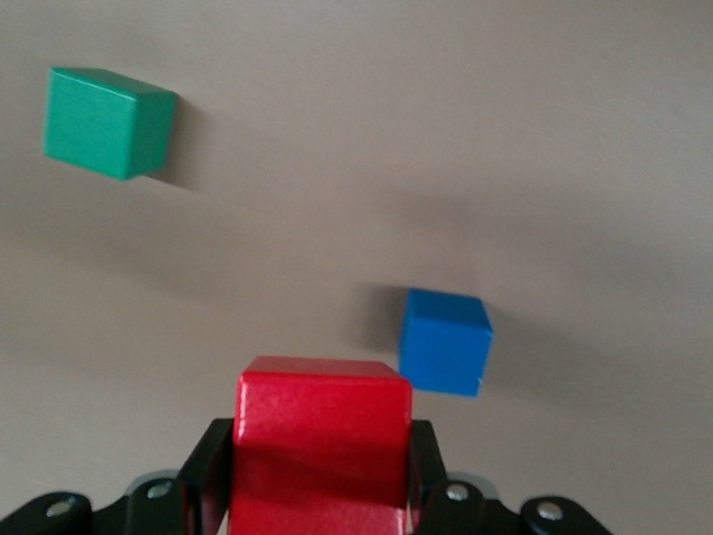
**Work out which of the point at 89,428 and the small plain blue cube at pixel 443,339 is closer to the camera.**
small plain blue cube at pixel 443,339

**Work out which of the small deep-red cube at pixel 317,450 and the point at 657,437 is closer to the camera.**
small deep-red cube at pixel 317,450

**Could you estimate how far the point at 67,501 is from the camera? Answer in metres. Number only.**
0.109

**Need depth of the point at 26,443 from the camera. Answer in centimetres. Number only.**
41.4

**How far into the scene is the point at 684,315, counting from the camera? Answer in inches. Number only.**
13.1

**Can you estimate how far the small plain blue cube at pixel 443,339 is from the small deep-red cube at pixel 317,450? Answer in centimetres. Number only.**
16.6

